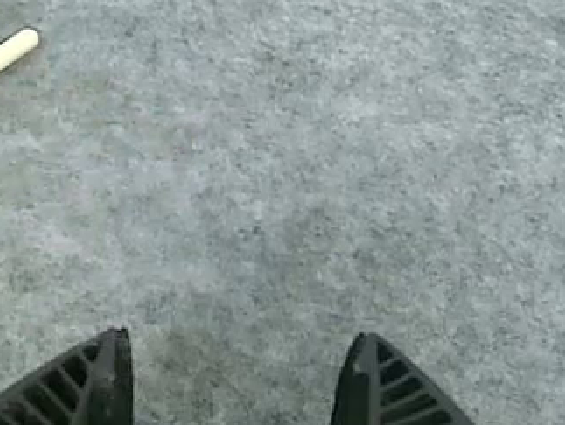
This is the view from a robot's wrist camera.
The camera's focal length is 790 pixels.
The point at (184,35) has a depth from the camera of 214 mm.
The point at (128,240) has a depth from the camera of 183 mm.
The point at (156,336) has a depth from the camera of 174 mm.
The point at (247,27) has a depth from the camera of 221 mm.
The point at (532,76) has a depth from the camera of 238 mm.
